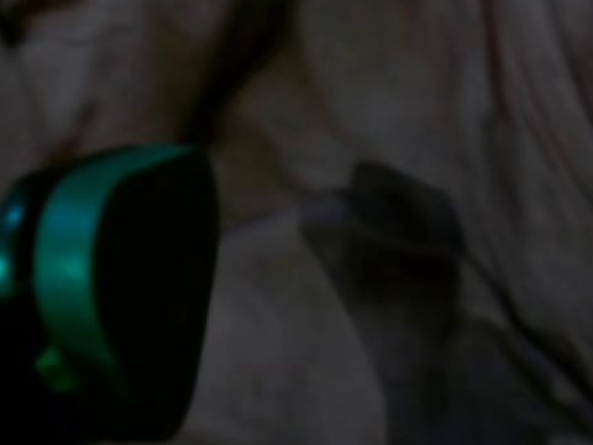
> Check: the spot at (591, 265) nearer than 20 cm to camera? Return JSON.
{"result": true}
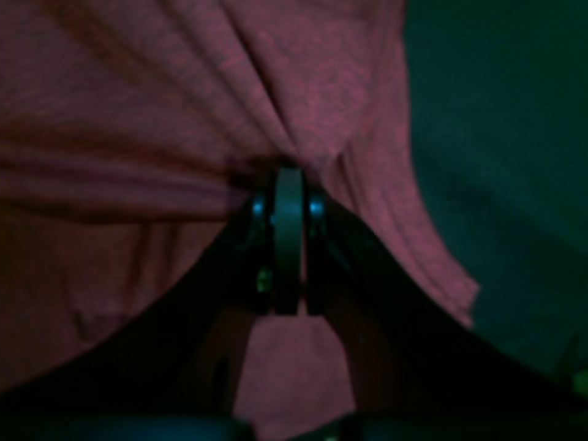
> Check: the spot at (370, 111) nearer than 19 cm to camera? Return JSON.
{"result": true}
